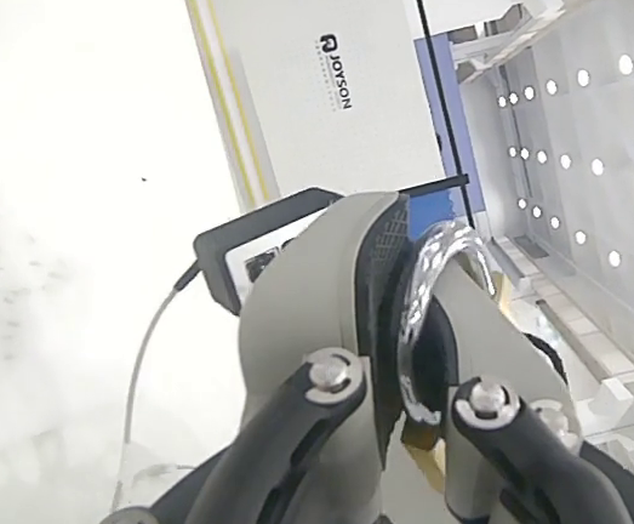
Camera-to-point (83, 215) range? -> 1.4 ft.
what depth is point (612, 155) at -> 24.9 ft.
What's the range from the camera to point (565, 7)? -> 24.2 ft.
